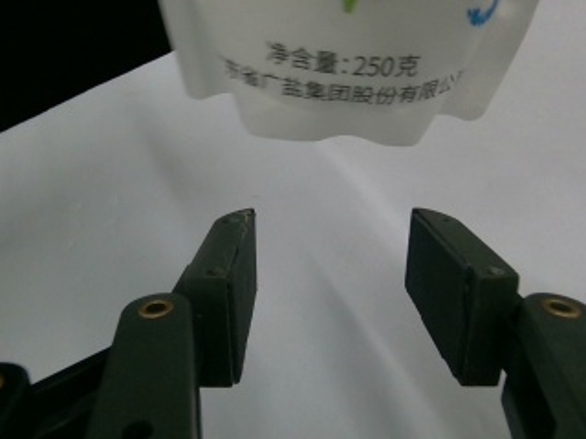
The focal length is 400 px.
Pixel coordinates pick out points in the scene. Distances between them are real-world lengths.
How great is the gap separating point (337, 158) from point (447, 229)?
134mm

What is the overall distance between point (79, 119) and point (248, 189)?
0.161 metres

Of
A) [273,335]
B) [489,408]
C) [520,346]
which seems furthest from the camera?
[273,335]

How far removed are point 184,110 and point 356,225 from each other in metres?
0.155

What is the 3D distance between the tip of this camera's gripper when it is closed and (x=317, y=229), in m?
0.079

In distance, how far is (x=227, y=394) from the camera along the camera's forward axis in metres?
0.153

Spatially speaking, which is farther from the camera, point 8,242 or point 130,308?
point 8,242

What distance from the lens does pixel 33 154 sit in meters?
0.276

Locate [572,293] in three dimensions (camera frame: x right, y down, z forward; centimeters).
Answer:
(10.7, 2.8, 14.9)

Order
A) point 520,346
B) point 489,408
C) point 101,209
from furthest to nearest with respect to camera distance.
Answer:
point 101,209 → point 489,408 → point 520,346

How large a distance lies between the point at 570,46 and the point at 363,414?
243 mm

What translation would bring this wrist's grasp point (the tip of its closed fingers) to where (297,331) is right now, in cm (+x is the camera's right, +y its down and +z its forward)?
(-0.9, 3.9, 5.0)

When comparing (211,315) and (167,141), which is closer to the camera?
(211,315)

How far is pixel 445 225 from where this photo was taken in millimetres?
90

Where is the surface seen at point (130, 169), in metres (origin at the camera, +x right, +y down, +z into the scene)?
(-0.099, -0.031, 0.245)

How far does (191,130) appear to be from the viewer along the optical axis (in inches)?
10.12

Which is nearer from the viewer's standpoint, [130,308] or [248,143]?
[130,308]

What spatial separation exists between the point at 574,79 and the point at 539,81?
0.058ft

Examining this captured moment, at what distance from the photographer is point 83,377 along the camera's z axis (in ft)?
0.213

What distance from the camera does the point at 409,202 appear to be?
7.48 inches

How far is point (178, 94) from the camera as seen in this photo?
11.28 inches

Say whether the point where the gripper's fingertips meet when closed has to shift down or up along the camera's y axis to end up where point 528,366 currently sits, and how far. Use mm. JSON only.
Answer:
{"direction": "down", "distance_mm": 17}

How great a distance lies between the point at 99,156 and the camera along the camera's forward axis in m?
0.260

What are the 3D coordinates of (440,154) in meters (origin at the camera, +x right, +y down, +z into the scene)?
(0.076, -0.034, 0.204)

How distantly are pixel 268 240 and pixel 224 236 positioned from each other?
10.4cm

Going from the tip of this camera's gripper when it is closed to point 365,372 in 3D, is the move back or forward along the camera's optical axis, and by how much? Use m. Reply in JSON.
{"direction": "forward", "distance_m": 0.035}

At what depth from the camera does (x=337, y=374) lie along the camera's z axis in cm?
14.9
